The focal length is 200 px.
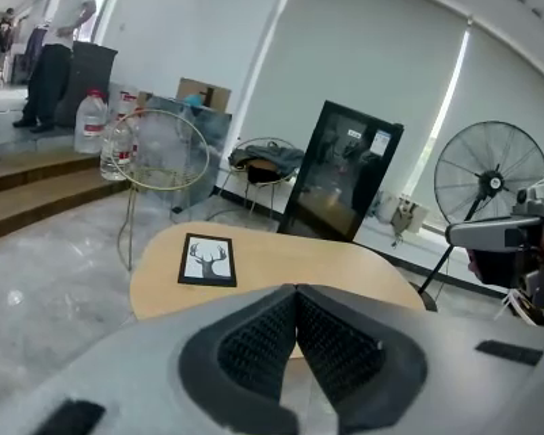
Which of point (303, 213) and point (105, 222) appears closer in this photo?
point (303, 213)

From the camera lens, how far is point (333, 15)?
126.6 centimetres

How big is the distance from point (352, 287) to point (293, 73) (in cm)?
179.7

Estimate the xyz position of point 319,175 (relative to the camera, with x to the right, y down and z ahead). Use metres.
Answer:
(0.227, -0.200, 0.948)

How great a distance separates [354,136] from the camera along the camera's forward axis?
82.8 cm

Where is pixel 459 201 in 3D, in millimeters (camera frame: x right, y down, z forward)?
(1222, -63, 1032)

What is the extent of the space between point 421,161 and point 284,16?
193.1cm

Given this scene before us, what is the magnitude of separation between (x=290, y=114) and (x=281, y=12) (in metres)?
1.057

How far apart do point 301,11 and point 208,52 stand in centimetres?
98.4

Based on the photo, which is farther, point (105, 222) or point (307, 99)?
point (307, 99)

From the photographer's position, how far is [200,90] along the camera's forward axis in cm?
163.9

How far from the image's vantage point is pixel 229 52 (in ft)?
4.825

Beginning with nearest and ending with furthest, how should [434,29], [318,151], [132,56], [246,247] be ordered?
[246,247]
[318,151]
[434,29]
[132,56]

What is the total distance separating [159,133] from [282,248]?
1.260m

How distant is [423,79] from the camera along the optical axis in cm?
127.6

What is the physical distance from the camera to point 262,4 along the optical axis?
48.26 inches

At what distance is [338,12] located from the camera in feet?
4.076

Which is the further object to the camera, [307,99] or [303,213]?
[307,99]

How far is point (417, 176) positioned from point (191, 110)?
6.531 ft

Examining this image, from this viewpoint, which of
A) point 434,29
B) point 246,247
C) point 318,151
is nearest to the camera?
point 246,247

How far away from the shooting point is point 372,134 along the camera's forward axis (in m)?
0.796

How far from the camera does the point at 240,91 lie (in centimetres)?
158.7

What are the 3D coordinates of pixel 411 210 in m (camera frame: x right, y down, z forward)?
(1.238, -0.027, 1.589)
